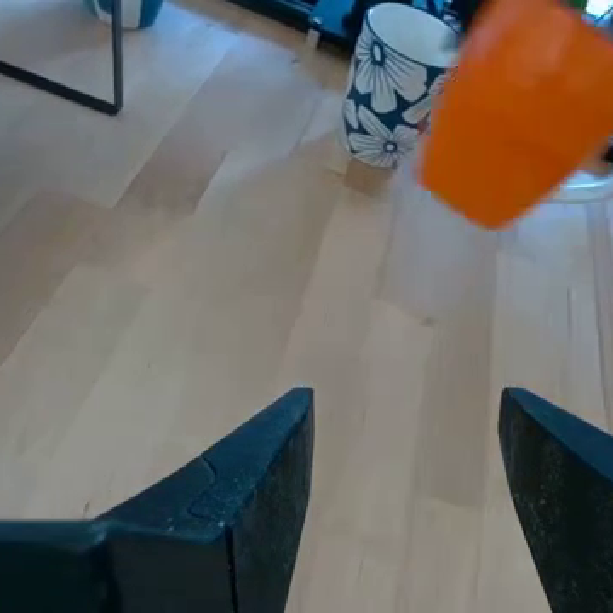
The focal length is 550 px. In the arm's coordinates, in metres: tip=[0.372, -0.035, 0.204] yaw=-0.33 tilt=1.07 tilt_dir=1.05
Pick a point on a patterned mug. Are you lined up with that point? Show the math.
Patterned mug: at (404, 53)
Spot straight below the gripper: below the picture
Gap right in the picture ≈ 0.056 m
Gap up in the picture ≈ 0.353 m
Picture right, in the arm's axes = (cos(yaw), sin(yaw)) = (cos(-0.33), sin(-0.33)) = (0.946, -0.324)
Picture up, in the arm's axes = (-sin(yaw), cos(yaw)) = (0.324, 0.946)
Move = gap right × picture right + gap up × picture up = 0.056 × (0.946, -0.324) + 0.353 × (0.324, 0.946) = (0.167, 0.316) m
New position = tip + move = (0.372, -0.035) + (0.167, 0.316) = (0.539, 0.281) m
Distance to move = √(0.167² + 0.316²) = 0.357 m
Lined up (within 0.02 m)? 0.357 ≥ 0.02, so no
